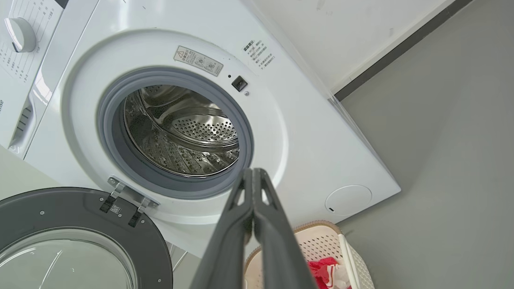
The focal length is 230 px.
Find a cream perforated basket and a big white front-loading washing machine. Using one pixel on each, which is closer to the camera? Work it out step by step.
Cream perforated basket: at (320, 238), depth ≈ 56.7 cm
Big white front-loading washing machine: at (151, 95), depth ≈ 84.6 cm
Comparison: 56.7 < 84.6
Closer to the camera: cream perforated basket
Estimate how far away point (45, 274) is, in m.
0.450
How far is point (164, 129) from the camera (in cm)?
89.8
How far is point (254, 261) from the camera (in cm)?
61.7
